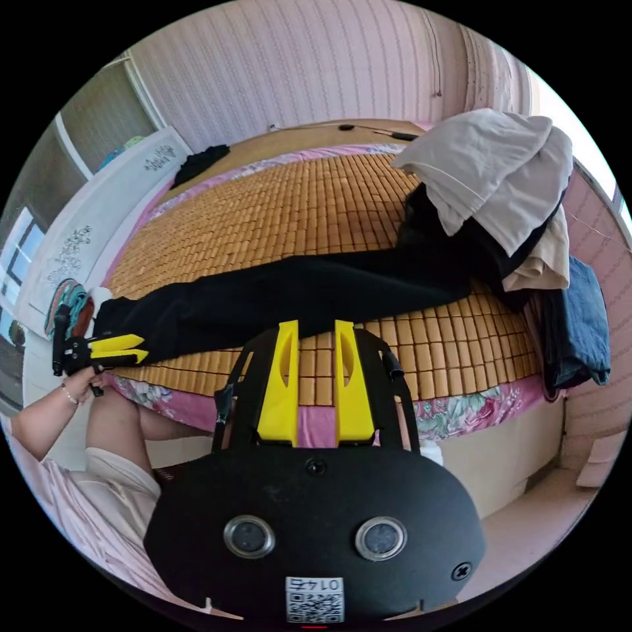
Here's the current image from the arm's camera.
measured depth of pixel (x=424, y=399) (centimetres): 23.7
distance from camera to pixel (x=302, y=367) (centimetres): 28.6
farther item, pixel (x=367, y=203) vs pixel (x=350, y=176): pixel (x=350, y=176)
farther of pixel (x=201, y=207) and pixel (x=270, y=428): pixel (x=201, y=207)
